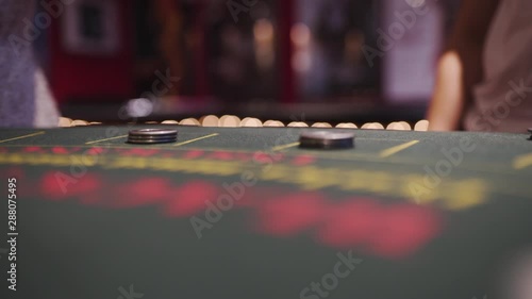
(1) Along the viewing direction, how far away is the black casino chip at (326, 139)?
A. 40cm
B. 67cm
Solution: B. 67cm
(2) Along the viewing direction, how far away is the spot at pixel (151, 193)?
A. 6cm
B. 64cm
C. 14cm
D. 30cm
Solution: B. 64cm
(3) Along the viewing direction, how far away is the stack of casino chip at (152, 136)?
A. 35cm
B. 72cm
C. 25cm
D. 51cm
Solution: B. 72cm
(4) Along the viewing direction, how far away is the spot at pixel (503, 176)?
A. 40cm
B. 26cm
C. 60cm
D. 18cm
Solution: C. 60cm
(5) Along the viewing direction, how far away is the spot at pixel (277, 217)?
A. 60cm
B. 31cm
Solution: A. 60cm
